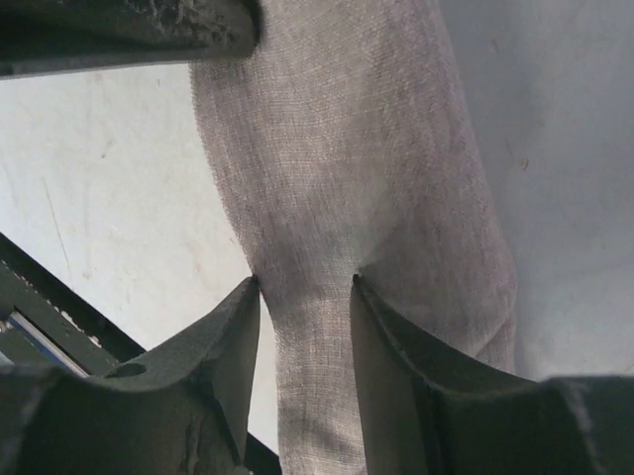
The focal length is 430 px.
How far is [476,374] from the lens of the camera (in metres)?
0.071

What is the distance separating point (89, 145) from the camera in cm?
20.1

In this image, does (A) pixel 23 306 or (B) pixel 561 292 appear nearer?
(B) pixel 561 292

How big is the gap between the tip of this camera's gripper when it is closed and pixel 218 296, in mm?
66

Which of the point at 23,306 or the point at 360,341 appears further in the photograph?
the point at 23,306

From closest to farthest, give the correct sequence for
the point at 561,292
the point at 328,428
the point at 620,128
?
the point at 620,128 < the point at 561,292 < the point at 328,428

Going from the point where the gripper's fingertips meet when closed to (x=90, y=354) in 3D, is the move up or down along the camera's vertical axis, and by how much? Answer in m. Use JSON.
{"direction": "down", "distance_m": 0.064}

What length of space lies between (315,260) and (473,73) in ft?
0.241

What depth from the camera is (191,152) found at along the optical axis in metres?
0.171

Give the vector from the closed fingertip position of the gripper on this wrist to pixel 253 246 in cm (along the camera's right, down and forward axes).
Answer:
(-1.8, -1.4, 0.1)

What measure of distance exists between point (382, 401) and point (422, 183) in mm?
61

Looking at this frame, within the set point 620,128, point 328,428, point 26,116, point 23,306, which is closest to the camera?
point 620,128

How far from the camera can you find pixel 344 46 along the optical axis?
11.6cm

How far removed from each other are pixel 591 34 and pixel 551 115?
0.062 ft

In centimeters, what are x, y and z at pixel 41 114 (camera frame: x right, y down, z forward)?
(-13.8, -6.2, 21.0)

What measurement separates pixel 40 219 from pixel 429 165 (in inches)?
9.41

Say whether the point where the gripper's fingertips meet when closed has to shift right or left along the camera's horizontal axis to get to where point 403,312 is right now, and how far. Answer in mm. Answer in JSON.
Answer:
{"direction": "right", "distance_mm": 32}

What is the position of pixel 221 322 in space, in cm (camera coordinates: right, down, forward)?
(-2.3, 2.0, 10.1)

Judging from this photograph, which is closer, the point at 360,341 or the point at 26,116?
the point at 360,341

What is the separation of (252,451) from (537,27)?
239mm

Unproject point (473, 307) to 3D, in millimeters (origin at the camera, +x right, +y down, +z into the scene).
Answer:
(46, 21, 127)

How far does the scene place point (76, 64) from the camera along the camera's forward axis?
11.0 cm

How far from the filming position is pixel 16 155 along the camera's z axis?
23.7 cm

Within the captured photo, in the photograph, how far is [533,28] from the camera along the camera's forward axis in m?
0.102

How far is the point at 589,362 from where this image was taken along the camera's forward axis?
12.8 cm

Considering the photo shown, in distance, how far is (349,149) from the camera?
0.416ft

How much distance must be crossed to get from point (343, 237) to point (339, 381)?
0.175ft
